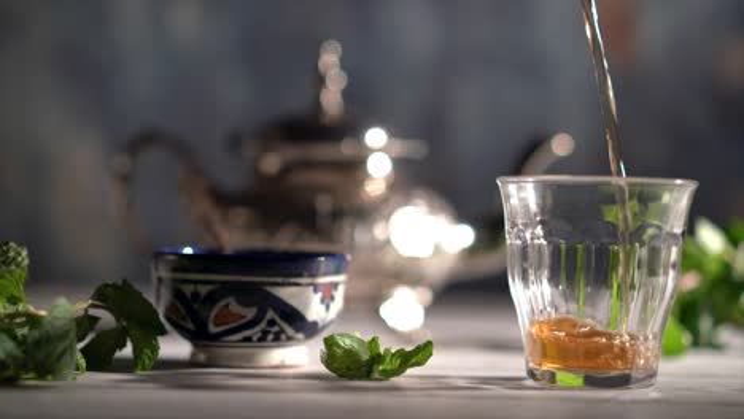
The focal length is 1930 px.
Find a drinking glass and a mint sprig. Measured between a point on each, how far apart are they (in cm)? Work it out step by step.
Drinking glass: pixel (593, 273), depth ≈ 80.9 cm
Mint sprig: pixel (369, 357), depth ≈ 82.0 cm
Difference in the image plane ≈ 10.1 cm
Depth difference = 82.0 - 80.9 = 1.1 cm
Distance = sqrt(difference in the image plane^2 + depth difference^2) = sqrt(10.1^2 + 1.1^2) = 10.2 cm
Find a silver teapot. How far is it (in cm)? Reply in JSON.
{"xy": [336, 202], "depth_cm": 110.3}
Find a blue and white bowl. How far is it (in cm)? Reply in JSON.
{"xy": [248, 302], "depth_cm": 83.7}
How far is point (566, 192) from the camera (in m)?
0.803
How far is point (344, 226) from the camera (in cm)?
109.8
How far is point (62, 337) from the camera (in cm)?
76.5
